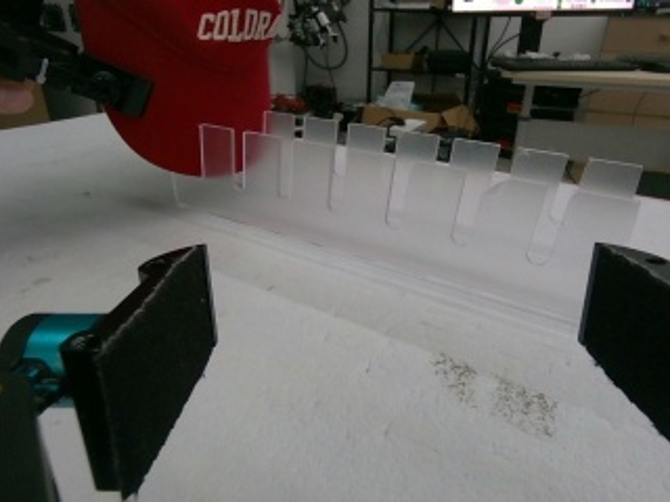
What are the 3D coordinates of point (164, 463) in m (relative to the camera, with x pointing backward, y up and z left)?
(-0.153, -0.071, 0.057)

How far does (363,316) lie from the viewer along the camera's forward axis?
23.0cm

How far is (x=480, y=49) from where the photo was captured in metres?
2.899

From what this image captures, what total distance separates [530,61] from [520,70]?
138mm

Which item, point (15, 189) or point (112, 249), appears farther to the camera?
point (15, 189)

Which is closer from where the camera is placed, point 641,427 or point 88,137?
point 641,427

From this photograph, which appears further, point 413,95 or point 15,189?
point 413,95

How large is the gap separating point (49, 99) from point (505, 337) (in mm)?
2421

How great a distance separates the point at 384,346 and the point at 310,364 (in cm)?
3.5

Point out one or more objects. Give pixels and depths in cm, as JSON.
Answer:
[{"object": "rack", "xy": [451, 197], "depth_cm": 23.3}, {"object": "cap", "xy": [189, 72], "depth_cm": 27.7}]

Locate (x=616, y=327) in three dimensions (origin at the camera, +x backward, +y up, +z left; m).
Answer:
(-0.089, -0.015, -0.057)

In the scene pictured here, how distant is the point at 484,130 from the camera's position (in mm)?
2882

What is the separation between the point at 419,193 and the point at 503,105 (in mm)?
2852

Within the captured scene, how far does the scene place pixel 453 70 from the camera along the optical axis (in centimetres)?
300.9

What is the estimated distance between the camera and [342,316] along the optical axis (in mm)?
230

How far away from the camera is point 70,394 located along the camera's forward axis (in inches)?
2.59

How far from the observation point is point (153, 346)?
0.251 ft

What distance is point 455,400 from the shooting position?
179mm
